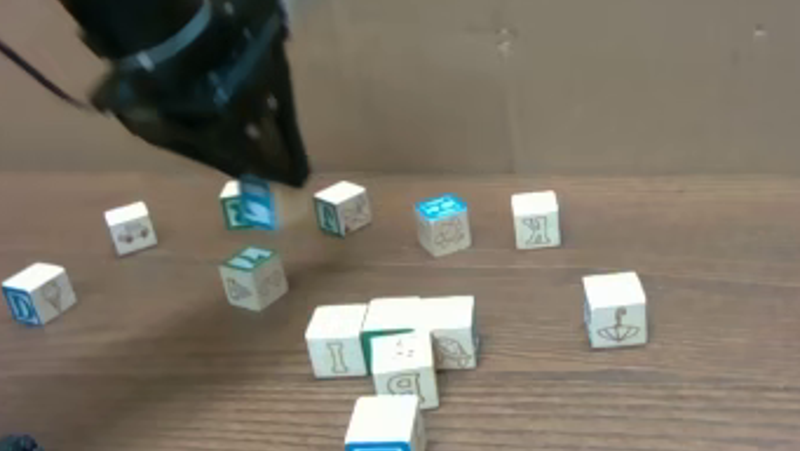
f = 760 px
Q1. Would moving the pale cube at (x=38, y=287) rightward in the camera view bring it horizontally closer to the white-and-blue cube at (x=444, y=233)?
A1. yes

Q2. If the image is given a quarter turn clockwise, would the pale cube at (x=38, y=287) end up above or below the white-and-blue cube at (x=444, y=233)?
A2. above

